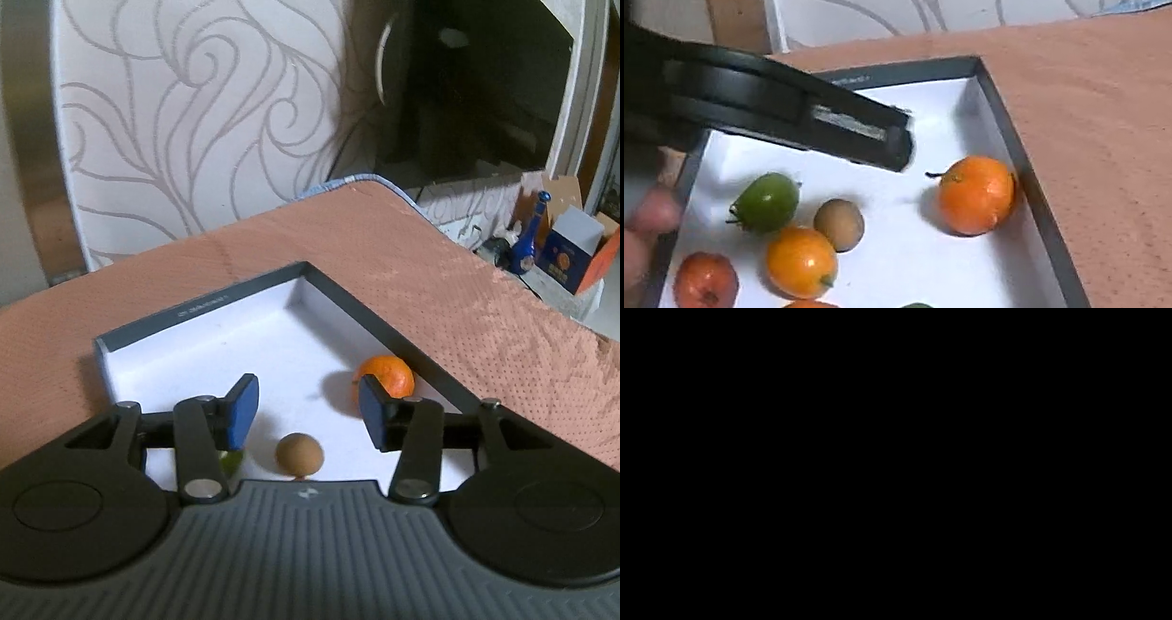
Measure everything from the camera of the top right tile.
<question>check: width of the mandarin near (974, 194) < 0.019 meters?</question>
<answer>nope</answer>
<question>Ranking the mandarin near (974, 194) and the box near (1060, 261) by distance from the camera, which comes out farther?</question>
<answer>the mandarin</answer>
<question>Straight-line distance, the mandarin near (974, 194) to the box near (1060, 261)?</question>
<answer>~0.067 meters</answer>
